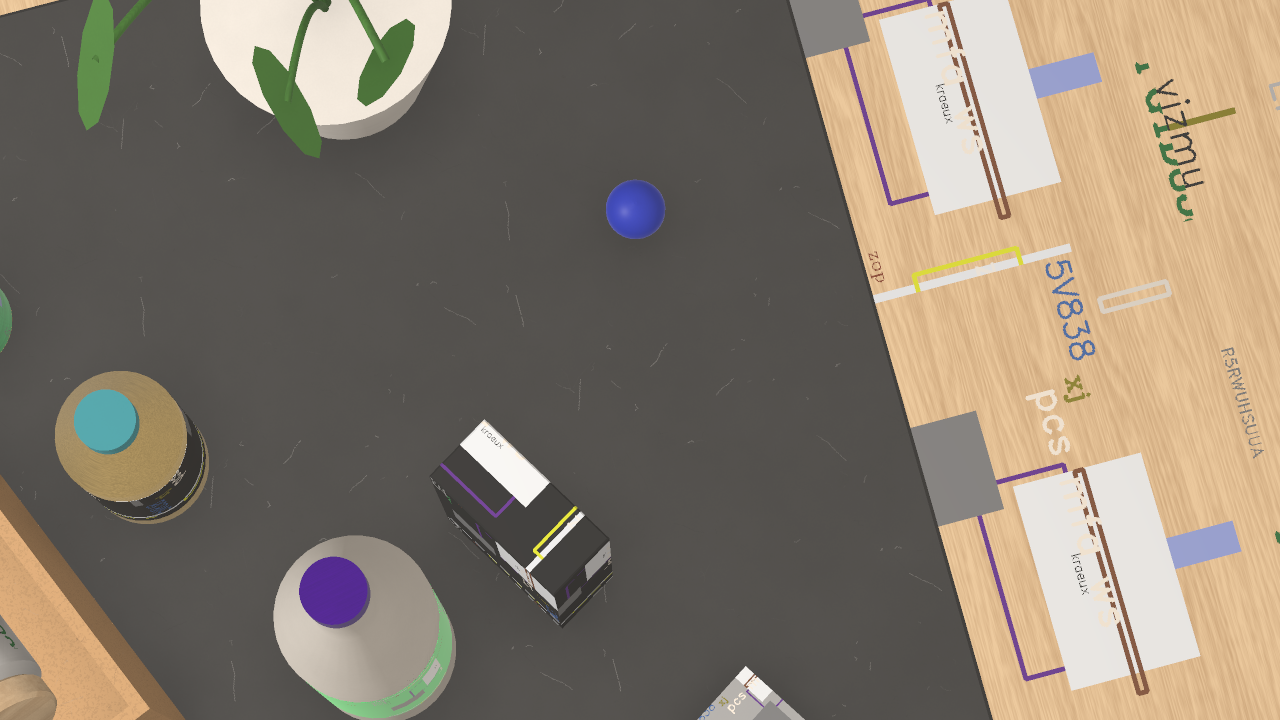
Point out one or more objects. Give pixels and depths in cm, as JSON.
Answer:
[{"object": "bottle", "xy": [365, 628], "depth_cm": 162.6}, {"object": "box", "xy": [523, 523], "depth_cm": 171.2}]

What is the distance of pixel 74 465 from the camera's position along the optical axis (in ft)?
5.814

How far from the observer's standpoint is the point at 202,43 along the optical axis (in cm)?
192.7

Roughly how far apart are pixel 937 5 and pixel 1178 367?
0.344m

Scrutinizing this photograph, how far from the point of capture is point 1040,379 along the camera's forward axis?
280.8 centimetres

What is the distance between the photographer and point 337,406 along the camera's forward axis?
1.894 metres

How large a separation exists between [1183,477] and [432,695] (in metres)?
1.096

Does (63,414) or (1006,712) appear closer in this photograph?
(63,414)

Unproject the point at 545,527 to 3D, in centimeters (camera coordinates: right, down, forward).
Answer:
(-4.5, 8.0, 171.1)

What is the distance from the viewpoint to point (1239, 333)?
2813 mm

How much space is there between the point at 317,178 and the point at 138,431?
0.731 feet

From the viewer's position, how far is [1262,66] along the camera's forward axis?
284.9cm

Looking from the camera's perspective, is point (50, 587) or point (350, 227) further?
point (350, 227)

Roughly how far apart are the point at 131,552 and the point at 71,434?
13.3 cm

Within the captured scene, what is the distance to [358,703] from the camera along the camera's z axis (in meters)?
1.725

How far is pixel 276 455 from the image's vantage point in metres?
1.890

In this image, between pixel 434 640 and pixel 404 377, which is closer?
pixel 434 640

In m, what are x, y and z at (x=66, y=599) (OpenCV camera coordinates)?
(-0.272, 0.113, 1.707)
